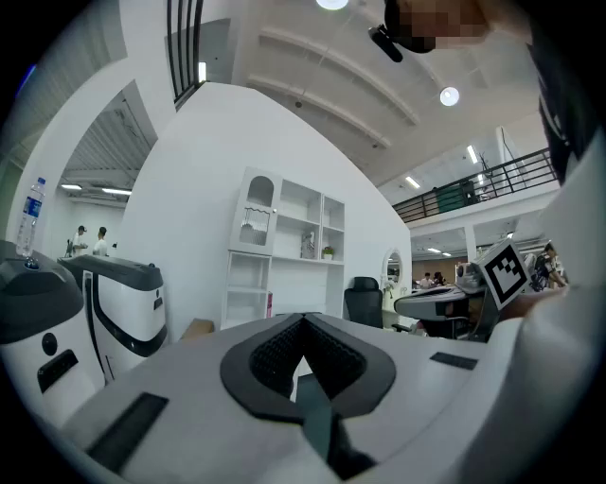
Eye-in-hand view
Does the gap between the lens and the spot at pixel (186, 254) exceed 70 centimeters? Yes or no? Yes
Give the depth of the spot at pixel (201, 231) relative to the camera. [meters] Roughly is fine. 1.08 meters
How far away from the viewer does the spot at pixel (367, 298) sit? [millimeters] 1576 millimeters
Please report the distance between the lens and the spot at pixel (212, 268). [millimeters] 1082 millimeters
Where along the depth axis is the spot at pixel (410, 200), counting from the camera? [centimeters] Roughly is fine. 452 centimeters
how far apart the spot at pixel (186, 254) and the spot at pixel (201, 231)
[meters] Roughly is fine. 0.24 meters
